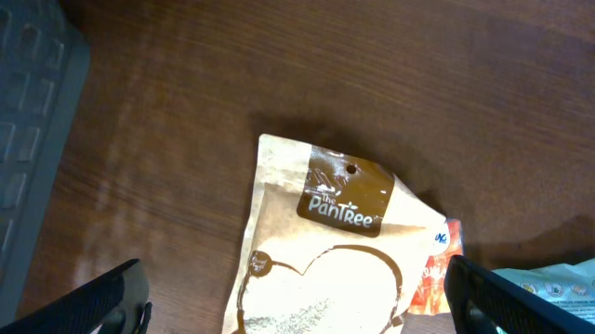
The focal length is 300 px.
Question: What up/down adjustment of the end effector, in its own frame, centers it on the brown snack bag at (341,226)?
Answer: 3.1 inches down

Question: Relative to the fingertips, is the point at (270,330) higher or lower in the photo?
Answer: lower

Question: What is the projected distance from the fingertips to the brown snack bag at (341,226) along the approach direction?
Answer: 5.1 inches

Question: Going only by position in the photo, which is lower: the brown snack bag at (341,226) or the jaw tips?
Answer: the jaw tips

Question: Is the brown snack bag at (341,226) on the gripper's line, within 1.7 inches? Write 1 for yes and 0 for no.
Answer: 0

